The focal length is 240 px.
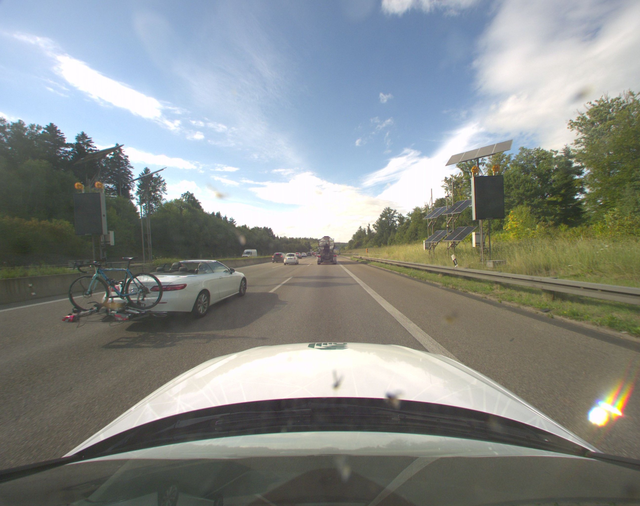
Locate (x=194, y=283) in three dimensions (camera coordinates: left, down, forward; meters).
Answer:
(3.04, 0.73, 5.60)

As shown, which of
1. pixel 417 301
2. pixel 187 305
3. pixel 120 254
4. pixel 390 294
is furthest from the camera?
pixel 120 254

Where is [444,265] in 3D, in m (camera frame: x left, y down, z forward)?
(-6.15, 0.71, 12.29)

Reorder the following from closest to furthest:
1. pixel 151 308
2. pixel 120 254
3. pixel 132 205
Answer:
pixel 151 308 < pixel 120 254 < pixel 132 205

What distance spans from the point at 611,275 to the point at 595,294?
16.3 feet

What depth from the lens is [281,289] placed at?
33.2 ft

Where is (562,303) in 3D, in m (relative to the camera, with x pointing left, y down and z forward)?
(-5.80, 1.26, 5.84)

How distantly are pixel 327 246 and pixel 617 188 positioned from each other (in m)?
41.4

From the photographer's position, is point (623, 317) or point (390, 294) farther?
point (390, 294)

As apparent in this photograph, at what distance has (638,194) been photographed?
29.0 m

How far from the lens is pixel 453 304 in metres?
6.66

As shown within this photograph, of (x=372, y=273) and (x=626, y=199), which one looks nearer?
(x=372, y=273)

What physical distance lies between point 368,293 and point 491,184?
8360 millimetres

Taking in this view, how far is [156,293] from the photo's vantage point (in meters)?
4.49

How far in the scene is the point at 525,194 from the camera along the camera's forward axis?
131 ft

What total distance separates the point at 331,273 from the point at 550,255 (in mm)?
11677

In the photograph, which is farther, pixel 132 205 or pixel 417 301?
pixel 132 205

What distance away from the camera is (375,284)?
10.8 meters

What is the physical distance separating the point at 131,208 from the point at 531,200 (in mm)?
70829

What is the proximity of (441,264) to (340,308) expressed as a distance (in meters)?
8.76

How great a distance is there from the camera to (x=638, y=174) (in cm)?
2840

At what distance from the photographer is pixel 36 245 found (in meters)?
30.0

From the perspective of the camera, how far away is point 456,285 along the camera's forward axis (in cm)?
962
